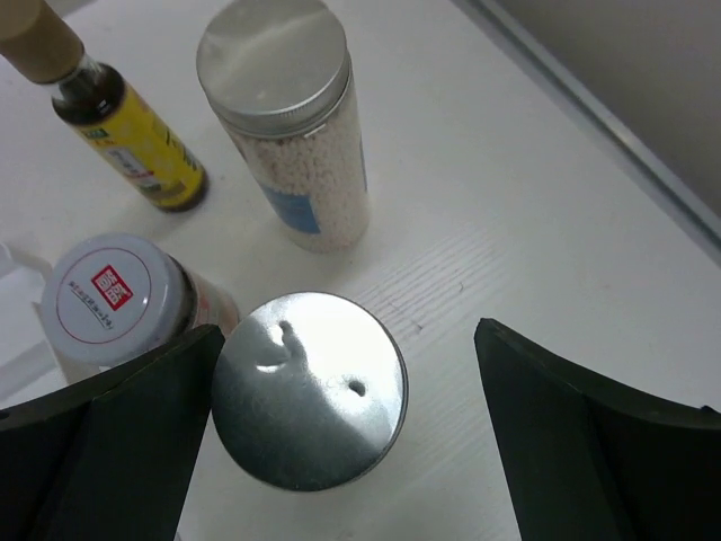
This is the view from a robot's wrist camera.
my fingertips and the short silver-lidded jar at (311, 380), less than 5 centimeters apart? yes
